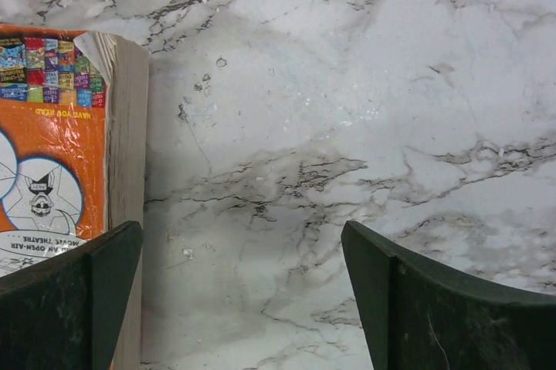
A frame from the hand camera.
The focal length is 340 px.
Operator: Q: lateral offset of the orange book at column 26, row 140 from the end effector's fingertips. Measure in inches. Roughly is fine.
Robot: Estimate: 4 inches to the left.
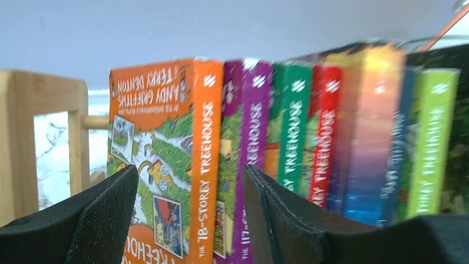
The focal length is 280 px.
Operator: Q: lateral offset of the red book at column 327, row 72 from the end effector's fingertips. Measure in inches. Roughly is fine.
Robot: Estimate: 3 inches to the right.
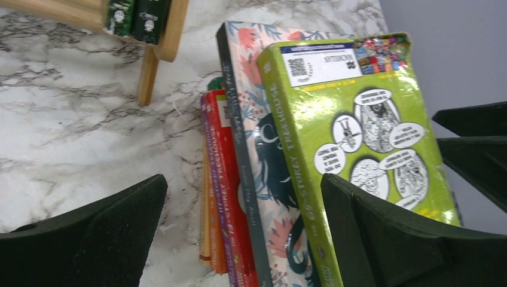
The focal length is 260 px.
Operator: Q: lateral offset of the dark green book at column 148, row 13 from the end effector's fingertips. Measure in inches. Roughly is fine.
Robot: Estimate: 2 inches to the left.
